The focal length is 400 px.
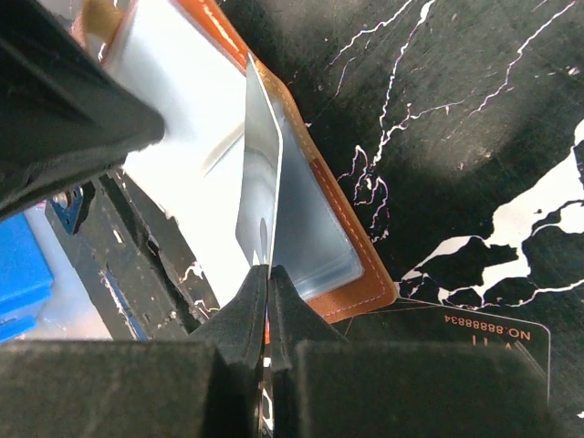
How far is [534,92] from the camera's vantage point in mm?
102

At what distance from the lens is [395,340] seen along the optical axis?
0.150m

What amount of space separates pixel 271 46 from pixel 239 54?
0.49 inches

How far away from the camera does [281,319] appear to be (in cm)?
9.0

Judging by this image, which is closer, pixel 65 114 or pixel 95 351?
pixel 95 351

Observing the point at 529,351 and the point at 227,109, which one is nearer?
the point at 529,351

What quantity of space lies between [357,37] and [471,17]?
34 mm

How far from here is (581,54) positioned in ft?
0.310

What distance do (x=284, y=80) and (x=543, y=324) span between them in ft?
0.383

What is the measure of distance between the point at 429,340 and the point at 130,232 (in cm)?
21.7

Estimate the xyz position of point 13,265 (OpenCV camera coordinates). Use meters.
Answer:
(-0.286, 0.048, 0.388)

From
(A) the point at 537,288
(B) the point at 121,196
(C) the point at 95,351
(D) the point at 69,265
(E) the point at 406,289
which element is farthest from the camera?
(D) the point at 69,265

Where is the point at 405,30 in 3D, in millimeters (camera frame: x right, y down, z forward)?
(33, -55, 117)

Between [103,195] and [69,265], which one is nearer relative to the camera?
[103,195]

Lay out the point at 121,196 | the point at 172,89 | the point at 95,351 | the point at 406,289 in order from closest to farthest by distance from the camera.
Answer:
the point at 95,351
the point at 406,289
the point at 172,89
the point at 121,196

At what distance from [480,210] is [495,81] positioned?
0.036 m

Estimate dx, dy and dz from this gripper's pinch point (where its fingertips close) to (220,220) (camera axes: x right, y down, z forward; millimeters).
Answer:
(-25, -20, 40)

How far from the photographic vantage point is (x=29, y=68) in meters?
0.119

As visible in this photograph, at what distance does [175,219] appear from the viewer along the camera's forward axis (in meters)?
0.210

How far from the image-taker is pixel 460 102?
11.4cm

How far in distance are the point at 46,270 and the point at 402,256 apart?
0.406 m

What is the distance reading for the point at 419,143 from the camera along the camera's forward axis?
0.124 m

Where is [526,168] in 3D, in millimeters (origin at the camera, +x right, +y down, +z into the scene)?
(62, -13, 108)

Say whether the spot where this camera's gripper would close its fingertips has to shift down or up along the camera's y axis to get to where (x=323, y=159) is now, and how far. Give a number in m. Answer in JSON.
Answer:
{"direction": "up", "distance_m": 0.042}

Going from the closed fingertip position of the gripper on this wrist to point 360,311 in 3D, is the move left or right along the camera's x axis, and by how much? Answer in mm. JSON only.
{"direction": "right", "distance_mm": 34}

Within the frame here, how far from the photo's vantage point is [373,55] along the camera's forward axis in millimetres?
125

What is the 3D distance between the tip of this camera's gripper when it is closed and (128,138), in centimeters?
7.6
